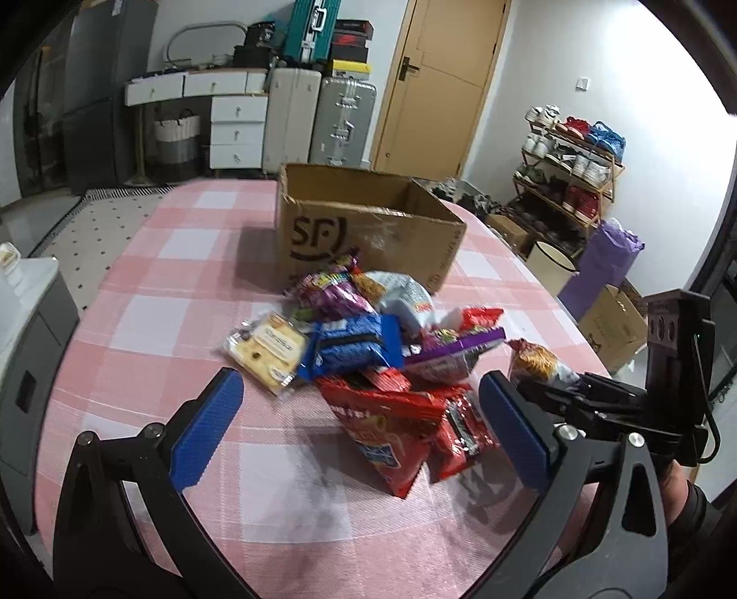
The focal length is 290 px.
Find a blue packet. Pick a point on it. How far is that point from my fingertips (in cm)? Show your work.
Where the fingertips would meet: at (362, 369), depth ≈ 13.1 cm
Blue packet: at (362, 342), depth ≈ 24.6 cm
Ahead = object depth − fingertip depth = 24.6 − 13.1 = 11.5 cm
Right of the fingertips ≈ -0.1 cm
Down from the fingertips ≈ 0.6 cm
Straight-line distance = √(ahead² + right² + down²) = √(11.5² + (-0.1)² + 0.6²) = 11.5 cm
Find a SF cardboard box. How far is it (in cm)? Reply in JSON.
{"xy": [400, 227], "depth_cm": 33.4}
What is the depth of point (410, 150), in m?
2.807
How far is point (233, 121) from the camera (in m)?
1.625
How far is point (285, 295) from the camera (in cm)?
35.1
